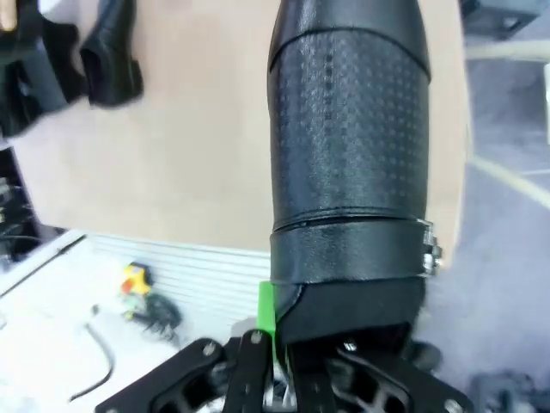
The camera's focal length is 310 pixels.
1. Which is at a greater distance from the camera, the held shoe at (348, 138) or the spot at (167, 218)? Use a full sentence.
Comparing the held shoe at (348, 138) with the spot at (167, 218), the object at greater depth is the spot at (167, 218).
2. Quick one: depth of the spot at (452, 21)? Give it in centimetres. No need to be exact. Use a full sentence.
The spot at (452, 21) appears at a camera distance of 28 centimetres.
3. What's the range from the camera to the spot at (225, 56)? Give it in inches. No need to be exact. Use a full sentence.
Relative to the camera, the spot at (225, 56) sits at a depth of 16 inches.
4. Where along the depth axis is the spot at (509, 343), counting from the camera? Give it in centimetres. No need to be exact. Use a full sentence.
Seen from the camera, the spot at (509, 343) lies at a depth of 137 centimetres.
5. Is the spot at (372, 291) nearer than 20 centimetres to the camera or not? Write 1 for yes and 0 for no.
1
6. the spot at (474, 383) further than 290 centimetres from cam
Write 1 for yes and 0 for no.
0
